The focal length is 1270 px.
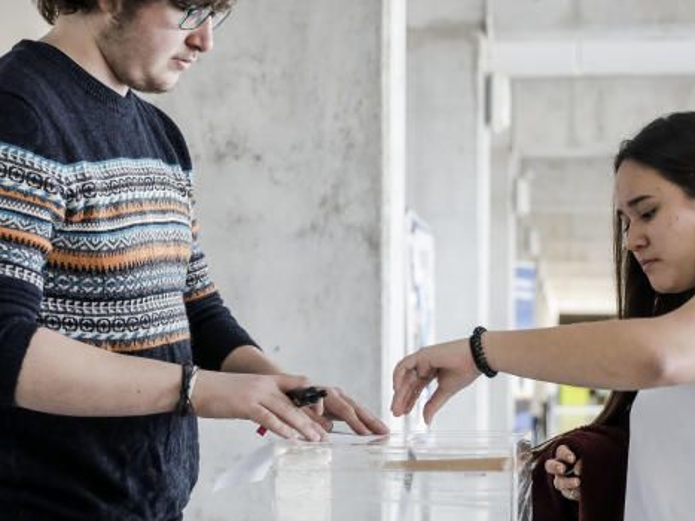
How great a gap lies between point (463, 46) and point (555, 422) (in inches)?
297

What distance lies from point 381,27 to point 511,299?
7530mm

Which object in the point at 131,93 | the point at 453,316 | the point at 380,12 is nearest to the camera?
the point at 131,93

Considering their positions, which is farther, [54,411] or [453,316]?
[453,316]

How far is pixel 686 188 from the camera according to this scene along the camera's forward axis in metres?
1.82

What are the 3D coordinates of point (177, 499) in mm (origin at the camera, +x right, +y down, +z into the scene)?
(-233, 329, 1743)

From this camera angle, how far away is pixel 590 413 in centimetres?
1278

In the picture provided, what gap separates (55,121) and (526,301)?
11333 millimetres

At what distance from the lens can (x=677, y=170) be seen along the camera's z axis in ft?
5.99

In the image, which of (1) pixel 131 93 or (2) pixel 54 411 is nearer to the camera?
(2) pixel 54 411

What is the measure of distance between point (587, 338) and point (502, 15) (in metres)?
5.32

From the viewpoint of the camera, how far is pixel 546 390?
15868 mm

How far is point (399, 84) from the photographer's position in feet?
12.1

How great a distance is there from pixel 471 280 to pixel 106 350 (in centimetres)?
562

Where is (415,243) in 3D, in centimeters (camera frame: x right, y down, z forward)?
(29, -7, 534)

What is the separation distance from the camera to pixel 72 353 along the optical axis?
1456 mm

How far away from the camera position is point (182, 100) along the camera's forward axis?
3.56m

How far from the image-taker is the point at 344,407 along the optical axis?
173cm

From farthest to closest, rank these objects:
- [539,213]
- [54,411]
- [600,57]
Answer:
[539,213] > [600,57] > [54,411]

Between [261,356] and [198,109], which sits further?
[198,109]

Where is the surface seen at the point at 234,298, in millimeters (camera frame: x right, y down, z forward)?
(-309, 105, 3505)

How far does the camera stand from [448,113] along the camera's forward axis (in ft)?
23.3

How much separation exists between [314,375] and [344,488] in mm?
1825
